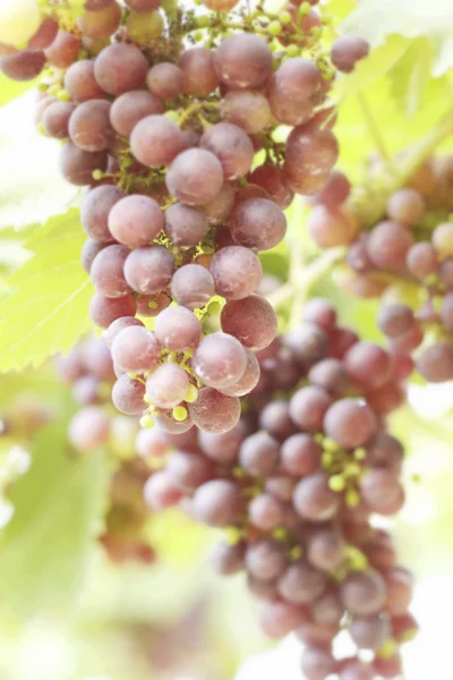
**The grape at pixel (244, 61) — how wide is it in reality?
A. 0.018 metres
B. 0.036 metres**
A.

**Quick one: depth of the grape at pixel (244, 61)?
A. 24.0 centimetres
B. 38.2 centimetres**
B.

